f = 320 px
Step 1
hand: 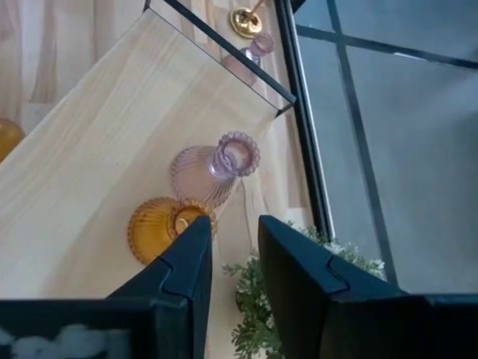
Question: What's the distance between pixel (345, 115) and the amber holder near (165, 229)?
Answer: 1.91 m

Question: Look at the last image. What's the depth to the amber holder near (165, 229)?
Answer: 0.27 m

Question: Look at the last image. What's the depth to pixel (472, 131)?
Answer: 2.51 m

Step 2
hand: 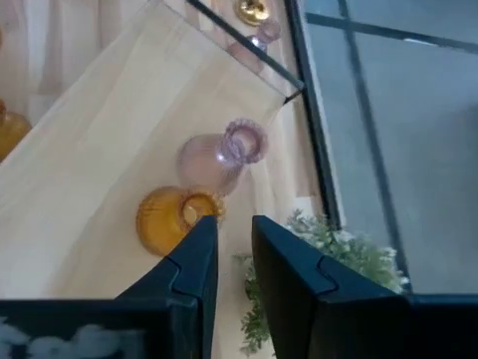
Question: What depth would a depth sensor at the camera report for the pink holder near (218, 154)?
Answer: 0.30 m

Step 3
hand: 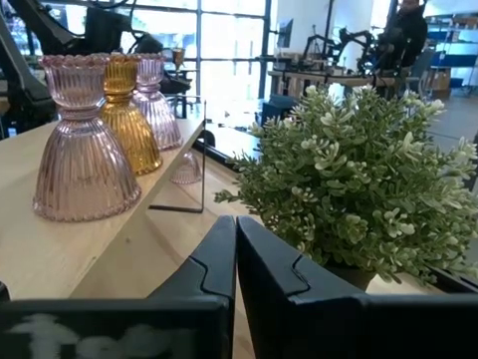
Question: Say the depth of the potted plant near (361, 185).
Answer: 0.22 m

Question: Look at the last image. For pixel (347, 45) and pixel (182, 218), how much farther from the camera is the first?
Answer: 3.00 m

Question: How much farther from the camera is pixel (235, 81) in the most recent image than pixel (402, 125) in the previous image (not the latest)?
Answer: 2.30 m

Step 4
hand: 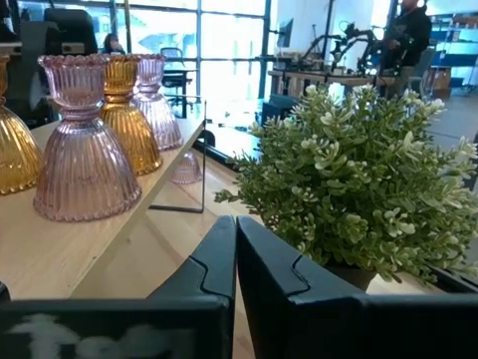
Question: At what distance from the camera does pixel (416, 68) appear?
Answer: 3.70 m

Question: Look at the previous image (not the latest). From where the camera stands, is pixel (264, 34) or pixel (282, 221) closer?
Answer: pixel (282, 221)

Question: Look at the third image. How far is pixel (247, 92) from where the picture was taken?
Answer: 4.42 m

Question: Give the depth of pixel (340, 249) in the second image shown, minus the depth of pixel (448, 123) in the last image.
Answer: -3.39 m

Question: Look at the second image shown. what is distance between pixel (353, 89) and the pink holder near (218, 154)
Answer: 1.91 m

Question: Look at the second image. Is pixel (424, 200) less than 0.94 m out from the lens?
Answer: no

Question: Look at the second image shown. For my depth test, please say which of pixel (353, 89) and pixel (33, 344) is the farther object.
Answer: pixel (353, 89)

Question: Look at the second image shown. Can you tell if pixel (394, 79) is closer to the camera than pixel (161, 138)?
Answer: no

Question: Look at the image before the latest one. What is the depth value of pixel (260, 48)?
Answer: 4.24 m

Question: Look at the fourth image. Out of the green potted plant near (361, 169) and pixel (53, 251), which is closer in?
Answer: pixel (53, 251)

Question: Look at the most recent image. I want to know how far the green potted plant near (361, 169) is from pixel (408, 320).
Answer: 0.20 m

